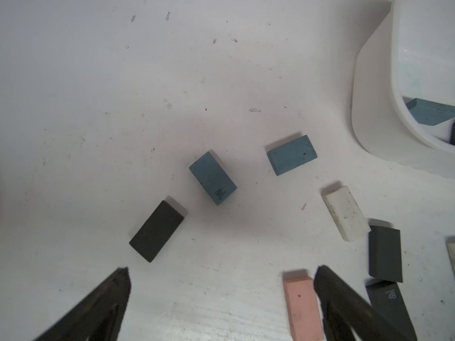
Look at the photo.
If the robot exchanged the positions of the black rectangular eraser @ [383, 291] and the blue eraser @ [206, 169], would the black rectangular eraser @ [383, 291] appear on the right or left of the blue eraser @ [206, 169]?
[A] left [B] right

[A] left

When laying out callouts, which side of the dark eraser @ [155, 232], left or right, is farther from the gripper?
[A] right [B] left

[B] left

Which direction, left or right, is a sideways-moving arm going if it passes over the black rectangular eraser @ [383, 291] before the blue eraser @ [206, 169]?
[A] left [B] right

[A] left

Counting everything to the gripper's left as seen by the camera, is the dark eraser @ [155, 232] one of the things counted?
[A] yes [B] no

[A] yes

